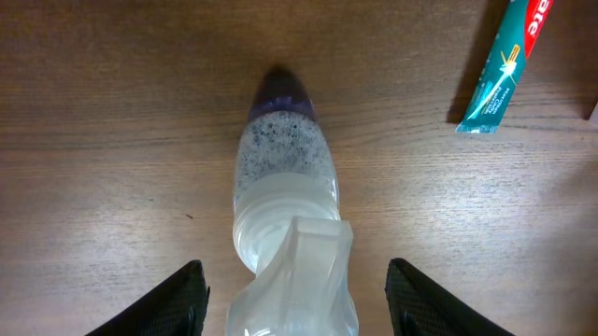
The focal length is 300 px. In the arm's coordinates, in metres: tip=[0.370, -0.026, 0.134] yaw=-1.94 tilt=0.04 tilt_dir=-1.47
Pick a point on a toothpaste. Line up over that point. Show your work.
Toothpaste: pixel (524, 19)
Where the gripper would land: (292, 131)
Offset right in the image ~ 0.142 m
Offset up in the image ~ 0.077 m
Image right, in the arm's axes = (cos(yaw), sin(yaw)) = (cos(-1.94), sin(-1.94)) = (-0.361, -0.933)
Image up, in the arm's axes = (-sin(yaw), cos(yaw)) = (0.933, -0.361)
Move = offset right * image right + offset up * image up = 0.142 * (-0.361, -0.933) + 0.077 * (0.933, -0.361) = (0.021, -0.160) m
Target = tip + move = (0.370, -0.026) + (0.021, -0.160) = (0.391, -0.186) m
Length of the move = sqrt(0.021**2 + (-0.160)**2) = 0.161 m
Lined up before the move (within 0.02 m)? 0.161 >= 0.02, so no
